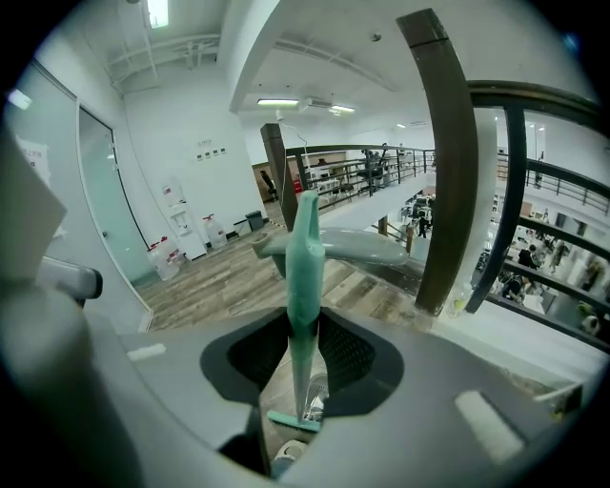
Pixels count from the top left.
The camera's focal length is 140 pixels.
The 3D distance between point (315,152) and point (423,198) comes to 6.62 meters.
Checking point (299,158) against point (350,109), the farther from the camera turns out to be point (350,109).
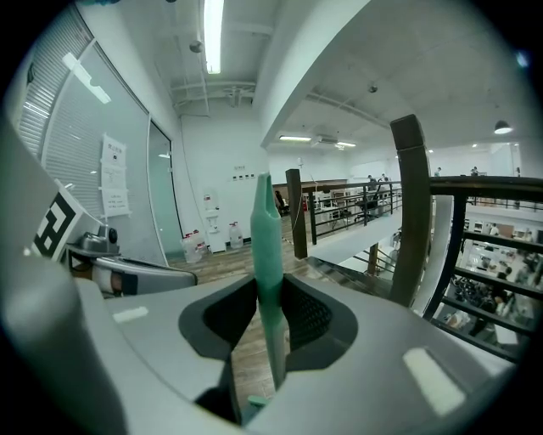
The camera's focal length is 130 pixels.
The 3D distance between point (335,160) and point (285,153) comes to 2.73 meters.
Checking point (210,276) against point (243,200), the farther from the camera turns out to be point (243,200).
